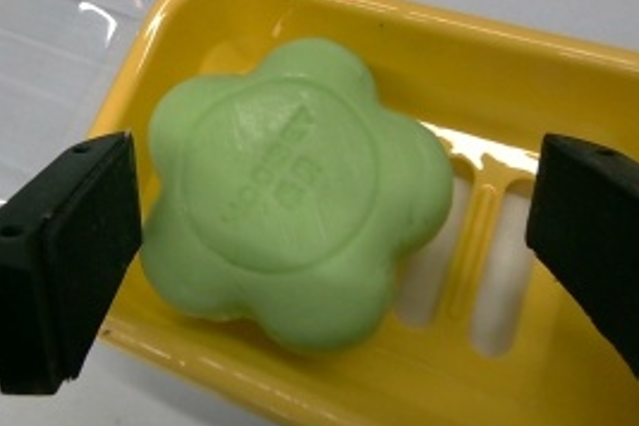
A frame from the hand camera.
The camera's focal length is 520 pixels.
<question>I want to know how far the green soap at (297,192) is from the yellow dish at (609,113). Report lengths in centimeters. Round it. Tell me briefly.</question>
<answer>distance from the green soap at (297,192) to the yellow dish at (609,113) is roughly 7 centimeters</answer>
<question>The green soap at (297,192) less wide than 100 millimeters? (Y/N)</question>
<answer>Y.</answer>
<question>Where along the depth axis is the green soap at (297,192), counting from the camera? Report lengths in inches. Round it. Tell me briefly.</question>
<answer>Seen from the camera, the green soap at (297,192) lies at a depth of 4 inches.</answer>
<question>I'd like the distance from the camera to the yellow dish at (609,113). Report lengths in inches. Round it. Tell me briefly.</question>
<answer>From where the picture was taken, the yellow dish at (609,113) is about 5 inches away.</answer>
